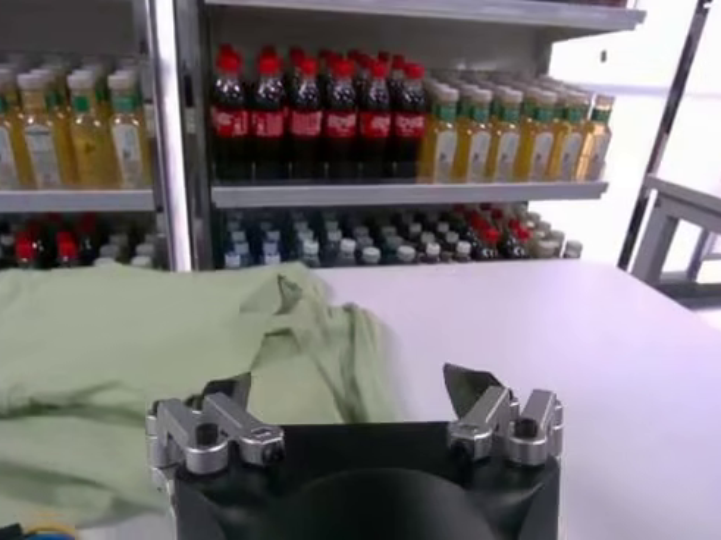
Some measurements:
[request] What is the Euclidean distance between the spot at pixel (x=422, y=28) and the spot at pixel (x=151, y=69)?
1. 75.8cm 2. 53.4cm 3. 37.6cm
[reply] 1. 75.8cm
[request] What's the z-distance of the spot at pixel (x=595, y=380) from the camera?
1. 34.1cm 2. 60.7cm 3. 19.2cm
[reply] 1. 34.1cm
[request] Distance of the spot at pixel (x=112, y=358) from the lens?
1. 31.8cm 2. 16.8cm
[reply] 1. 31.8cm
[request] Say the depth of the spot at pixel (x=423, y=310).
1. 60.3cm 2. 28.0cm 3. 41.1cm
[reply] 3. 41.1cm
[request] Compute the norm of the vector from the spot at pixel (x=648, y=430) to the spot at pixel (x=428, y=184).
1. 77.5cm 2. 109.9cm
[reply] 1. 77.5cm
